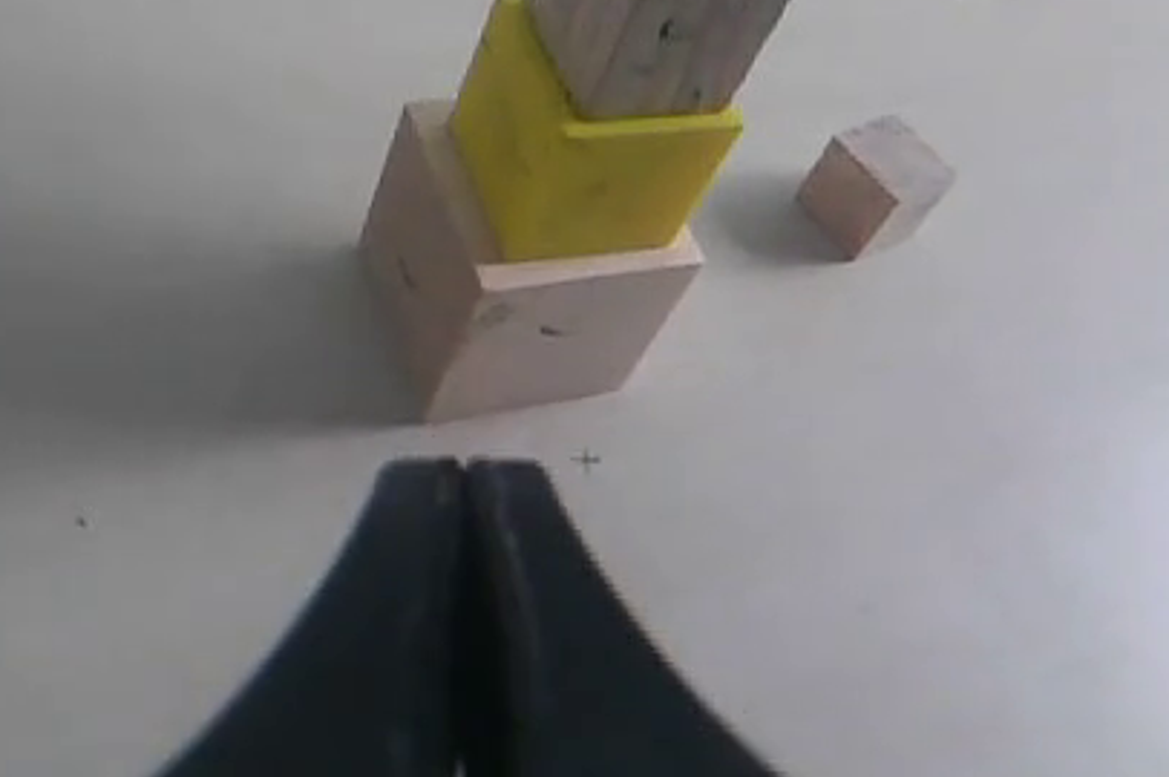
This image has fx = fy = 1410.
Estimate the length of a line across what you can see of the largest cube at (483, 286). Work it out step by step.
Physical size ≈ 10.7 cm
Endpoints: (366, 224), (635, 368)
Apparent size = √((635 - 366)² + (368 - 224)²) = 305 px
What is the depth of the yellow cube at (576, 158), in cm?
43.9
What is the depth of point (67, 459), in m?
0.440
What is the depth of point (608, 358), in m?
0.486
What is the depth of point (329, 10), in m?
0.606
